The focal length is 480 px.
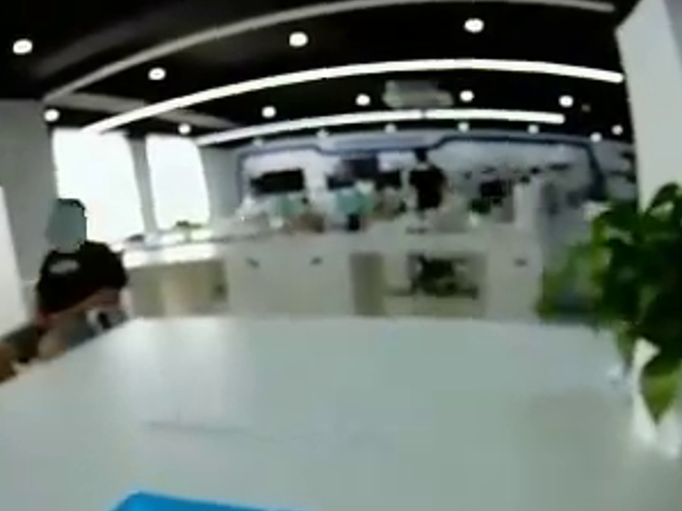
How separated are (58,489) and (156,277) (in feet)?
10.63

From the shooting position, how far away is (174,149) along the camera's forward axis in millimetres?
5323

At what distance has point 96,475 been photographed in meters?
0.47

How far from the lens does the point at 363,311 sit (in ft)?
9.65

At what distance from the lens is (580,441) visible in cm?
51.9

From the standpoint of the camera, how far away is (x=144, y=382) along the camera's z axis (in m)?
0.79

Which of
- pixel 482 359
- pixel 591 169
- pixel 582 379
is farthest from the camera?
pixel 591 169

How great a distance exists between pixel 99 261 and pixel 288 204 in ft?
10.88

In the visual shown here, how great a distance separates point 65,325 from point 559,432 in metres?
2.20

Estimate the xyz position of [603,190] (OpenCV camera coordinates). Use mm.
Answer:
(3248, -997, 5324)

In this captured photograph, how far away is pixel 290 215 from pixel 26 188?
112.78 inches

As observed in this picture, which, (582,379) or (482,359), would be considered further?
(482,359)

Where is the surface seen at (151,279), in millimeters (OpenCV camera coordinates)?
(-1424, 151, 3465)

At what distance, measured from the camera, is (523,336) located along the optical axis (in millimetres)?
949

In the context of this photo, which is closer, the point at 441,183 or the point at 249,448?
the point at 249,448

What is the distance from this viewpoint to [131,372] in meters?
0.85

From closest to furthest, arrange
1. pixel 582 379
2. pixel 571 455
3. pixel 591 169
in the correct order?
1. pixel 571 455
2. pixel 582 379
3. pixel 591 169

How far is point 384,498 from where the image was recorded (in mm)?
429

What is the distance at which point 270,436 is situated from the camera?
567 millimetres

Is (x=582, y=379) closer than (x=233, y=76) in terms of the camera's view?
Yes

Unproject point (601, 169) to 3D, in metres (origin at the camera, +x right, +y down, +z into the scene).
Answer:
(3.251, -1.253, 5.353)

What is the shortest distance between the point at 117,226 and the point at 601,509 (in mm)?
5397

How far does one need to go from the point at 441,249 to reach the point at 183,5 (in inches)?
94.81
